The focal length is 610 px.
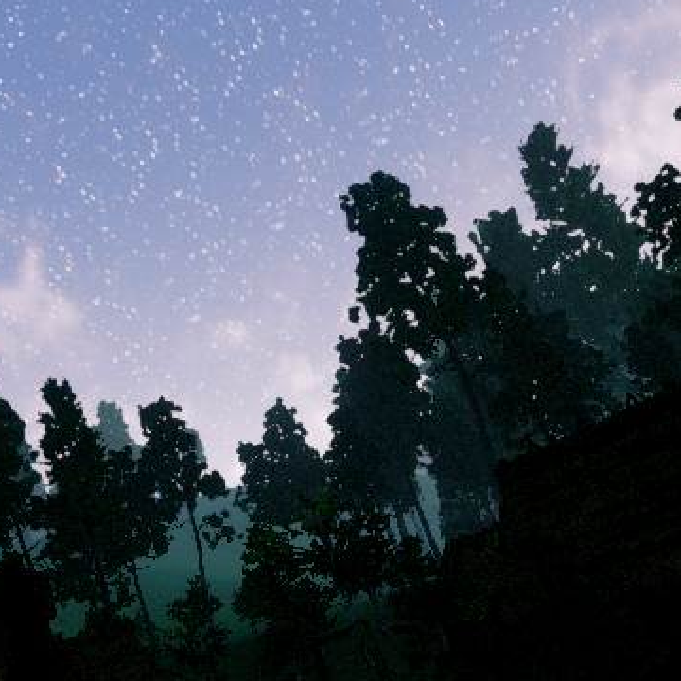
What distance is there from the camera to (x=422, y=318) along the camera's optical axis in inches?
2791

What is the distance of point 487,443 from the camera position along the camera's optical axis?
7371 cm

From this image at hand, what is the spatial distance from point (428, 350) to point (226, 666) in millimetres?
40331

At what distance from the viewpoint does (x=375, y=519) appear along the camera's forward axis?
4674 centimetres

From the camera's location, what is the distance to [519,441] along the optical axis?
6888 cm

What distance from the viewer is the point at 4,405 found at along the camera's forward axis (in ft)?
231

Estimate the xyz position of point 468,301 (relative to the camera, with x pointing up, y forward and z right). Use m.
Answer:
(4.35, 76.31, 15.38)

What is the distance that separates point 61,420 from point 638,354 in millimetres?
67421

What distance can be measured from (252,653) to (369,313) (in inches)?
1739

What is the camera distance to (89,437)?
64.4 m

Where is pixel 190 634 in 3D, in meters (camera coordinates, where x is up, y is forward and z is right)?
(-21.43, 41.12, -11.00)

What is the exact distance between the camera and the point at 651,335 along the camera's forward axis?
75.6 metres

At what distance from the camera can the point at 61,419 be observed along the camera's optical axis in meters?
64.0

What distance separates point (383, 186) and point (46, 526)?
5859 cm

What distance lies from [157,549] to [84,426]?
54.3ft

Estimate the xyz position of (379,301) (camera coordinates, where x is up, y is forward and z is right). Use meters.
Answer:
(4.59, 79.14, 4.75)

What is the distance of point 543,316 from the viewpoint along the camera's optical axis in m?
80.9
